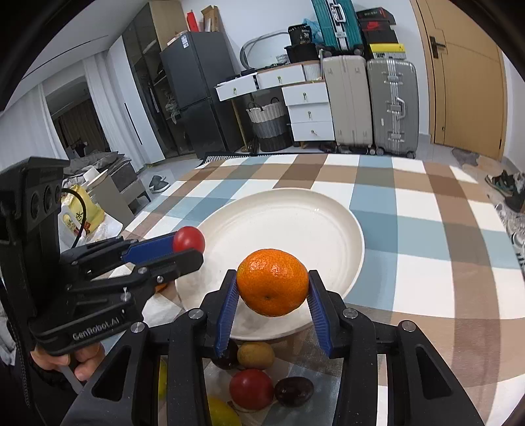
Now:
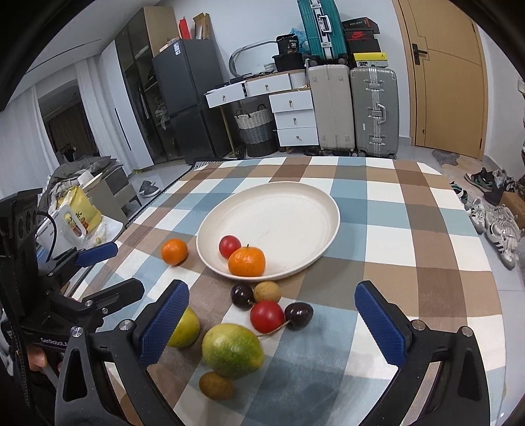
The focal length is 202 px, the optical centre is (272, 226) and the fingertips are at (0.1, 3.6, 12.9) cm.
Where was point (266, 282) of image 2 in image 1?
[254, 344]
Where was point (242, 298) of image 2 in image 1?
[223, 359]
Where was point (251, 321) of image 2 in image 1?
[231, 392]
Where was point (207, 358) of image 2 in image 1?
out of view
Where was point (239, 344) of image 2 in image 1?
out of view
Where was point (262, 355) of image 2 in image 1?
out of view
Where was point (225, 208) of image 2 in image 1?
[219, 220]
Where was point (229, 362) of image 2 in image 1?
out of view
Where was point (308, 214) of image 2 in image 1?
[322, 235]
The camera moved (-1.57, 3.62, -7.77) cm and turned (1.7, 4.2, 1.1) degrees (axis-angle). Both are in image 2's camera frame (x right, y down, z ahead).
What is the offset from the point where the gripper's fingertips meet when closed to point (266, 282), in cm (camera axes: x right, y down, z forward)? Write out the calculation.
In image 1: (254, 344)
Lens distortion: too large to triangulate
Estimated depth: about 21.5 cm
Right of the camera: about -0.7 cm
Down from the camera: about 6.1 cm
Offset = (right, down, depth) - fingertips = (-0.7, 6.1, 21.5) - (0.1, 3.6, 12.9) = (-0.8, 2.5, 8.6) cm
If I closed now, would that point be between the fingertips? no
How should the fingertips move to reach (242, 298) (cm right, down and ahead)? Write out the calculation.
In image 1: (223, 359)
Lens distortion: too large to triangulate
Estimated depth: about 20.8 cm
Right of the camera: about -3.3 cm
Down from the camera: about 7.8 cm
Offset = (right, down, depth) - fingertips = (-3.3, 7.8, 20.8) - (0.1, 3.6, 12.9) = (-3.4, 4.2, 7.9) cm
If I closed now, would that point be between the fingertips? no
